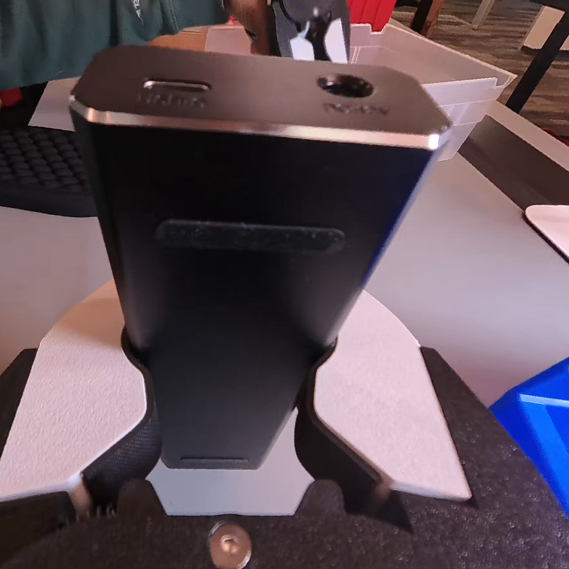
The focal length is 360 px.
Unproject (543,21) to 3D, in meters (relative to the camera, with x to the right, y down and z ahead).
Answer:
(2.682, -2.804, 4.412)

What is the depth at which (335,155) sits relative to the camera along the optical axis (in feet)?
0.164

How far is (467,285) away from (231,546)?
338mm

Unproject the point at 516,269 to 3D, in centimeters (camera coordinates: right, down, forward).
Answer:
(21.1, -1.3, 37.5)

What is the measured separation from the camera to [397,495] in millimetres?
63

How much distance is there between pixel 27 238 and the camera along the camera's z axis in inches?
10.84

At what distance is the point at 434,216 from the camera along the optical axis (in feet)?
1.358

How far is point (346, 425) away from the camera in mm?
73

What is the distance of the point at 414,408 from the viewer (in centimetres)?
7.9

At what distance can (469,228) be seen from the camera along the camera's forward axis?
1.347 ft

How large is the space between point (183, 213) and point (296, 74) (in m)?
0.028

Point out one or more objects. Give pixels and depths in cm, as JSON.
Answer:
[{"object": "grey worktop", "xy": [473, 284], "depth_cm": 34.7}, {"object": "upright black rectangular hub", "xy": [246, 219], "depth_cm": 5.6}]

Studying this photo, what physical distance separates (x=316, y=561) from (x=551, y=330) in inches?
13.54

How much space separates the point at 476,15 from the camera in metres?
5.126

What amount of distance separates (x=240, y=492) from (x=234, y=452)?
0.258 feet
